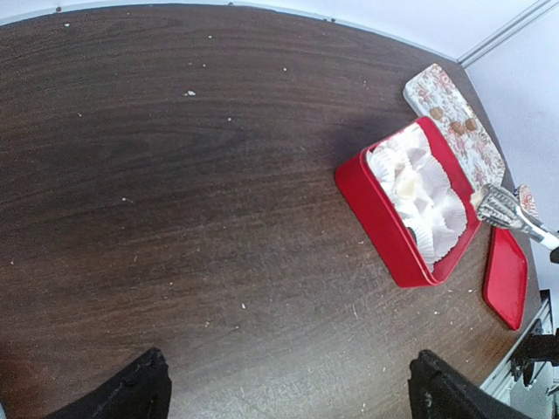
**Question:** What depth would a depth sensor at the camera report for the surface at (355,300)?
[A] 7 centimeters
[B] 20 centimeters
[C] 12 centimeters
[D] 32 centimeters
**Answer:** [D]

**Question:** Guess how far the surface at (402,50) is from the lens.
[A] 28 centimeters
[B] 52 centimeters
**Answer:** [B]

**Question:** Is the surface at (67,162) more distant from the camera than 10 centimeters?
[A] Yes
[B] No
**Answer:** [A]

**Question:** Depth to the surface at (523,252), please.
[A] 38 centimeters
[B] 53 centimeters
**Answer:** [B]

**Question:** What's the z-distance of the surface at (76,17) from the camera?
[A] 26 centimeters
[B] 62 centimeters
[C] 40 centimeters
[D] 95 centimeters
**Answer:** [A]

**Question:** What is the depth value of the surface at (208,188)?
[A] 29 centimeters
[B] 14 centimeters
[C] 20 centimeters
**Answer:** [A]

